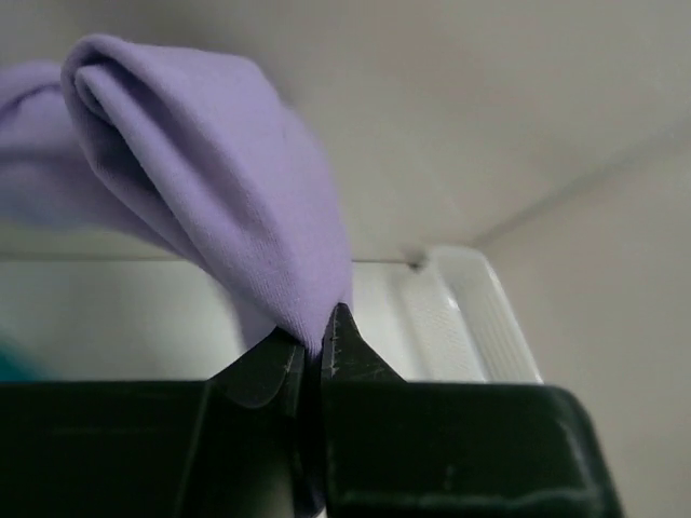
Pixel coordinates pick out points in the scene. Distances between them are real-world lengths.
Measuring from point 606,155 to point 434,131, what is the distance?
0.405 m

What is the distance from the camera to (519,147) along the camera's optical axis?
0.559 m

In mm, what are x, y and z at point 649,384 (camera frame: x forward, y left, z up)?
(719, -535, -209)

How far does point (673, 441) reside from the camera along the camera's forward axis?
27.54 inches

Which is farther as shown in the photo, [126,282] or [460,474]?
[126,282]

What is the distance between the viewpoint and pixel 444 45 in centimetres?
35.3

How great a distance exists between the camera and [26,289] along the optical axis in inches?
14.38

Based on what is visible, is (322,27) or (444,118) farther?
(444,118)

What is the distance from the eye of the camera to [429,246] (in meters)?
0.793

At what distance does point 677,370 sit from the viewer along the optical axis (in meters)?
0.694

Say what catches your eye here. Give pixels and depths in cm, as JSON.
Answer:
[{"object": "cloth", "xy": [216, 183], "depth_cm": 11.9}]

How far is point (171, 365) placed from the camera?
0.427m

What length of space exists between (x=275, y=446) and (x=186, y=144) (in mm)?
90

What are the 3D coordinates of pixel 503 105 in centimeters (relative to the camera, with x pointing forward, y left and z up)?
(46.0, -18.2, 17.3)

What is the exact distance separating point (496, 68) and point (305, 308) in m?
0.386

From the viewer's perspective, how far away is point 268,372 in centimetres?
8.4

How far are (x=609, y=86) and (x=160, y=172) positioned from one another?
22.19 inches
